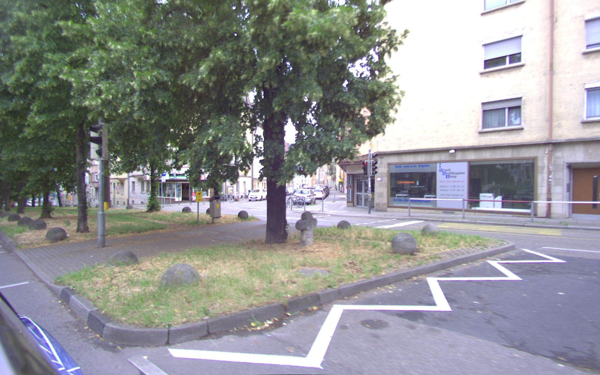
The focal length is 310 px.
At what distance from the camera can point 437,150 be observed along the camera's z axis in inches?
666

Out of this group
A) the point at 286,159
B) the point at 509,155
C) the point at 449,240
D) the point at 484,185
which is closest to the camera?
the point at 286,159

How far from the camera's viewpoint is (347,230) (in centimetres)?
992

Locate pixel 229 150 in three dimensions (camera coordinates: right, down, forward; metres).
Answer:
(-1.18, -0.62, 5.61)

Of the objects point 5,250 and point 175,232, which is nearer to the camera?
point 5,250

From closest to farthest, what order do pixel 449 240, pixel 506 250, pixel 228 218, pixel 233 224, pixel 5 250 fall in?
pixel 506 250, pixel 449 240, pixel 5 250, pixel 233 224, pixel 228 218

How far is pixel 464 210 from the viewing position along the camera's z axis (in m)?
16.2

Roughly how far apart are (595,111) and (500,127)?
3404 millimetres

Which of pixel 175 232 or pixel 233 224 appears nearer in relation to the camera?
pixel 175 232

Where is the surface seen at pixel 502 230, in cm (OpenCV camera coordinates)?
(742, 152, 1117)

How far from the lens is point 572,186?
45.4ft

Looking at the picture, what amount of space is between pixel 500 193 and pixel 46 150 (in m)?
24.0

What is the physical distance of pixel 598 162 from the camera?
42.6 ft

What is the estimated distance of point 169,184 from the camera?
37732 millimetres

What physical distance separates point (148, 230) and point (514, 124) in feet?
55.0

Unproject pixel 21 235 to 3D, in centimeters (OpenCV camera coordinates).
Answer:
(-878, 152, 1000)

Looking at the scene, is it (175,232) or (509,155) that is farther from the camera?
(509,155)

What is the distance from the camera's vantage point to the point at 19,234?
10.2 m

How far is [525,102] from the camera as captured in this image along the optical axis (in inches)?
574

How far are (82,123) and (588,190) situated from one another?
20.0 meters

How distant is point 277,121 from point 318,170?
2.02m

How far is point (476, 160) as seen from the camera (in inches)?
622

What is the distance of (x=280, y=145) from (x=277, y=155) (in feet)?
0.68
